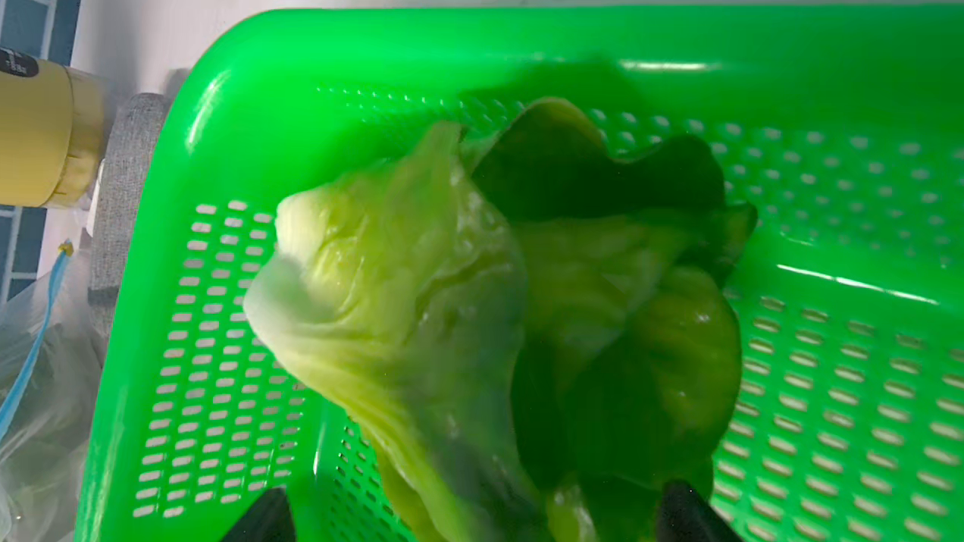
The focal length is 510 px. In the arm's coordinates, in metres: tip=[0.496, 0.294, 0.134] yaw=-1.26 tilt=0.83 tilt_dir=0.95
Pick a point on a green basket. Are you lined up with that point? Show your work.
Green basket: at (953, 151)
Spot straight below the gripper: (633, 410)
Offset right in the picture ~ 0.082 m
Offset up in the picture ~ 0.061 m
Picture right, in the arm's axes = (cos(yaw), sin(yaw)) = (cos(-1.26), sin(-1.26)) = (0.306, -0.952)
Picture up, in the arm's axes = (-sin(yaw), cos(yaw)) = (0.952, 0.306)
Move = offset right * picture right + offset up * picture up = 0.082 * (0.306, -0.952) + 0.061 * (0.952, 0.306) = (0.083, -0.059) m
New position = tip + move = (0.496, 0.294) + (0.083, -0.059) = (0.579, 0.235) m
Length of the move = sqrt(0.083**2 + (-0.059)**2) = 0.102 m
Lined up (within 0.02 m)? 0.102 >= 0.02, so no
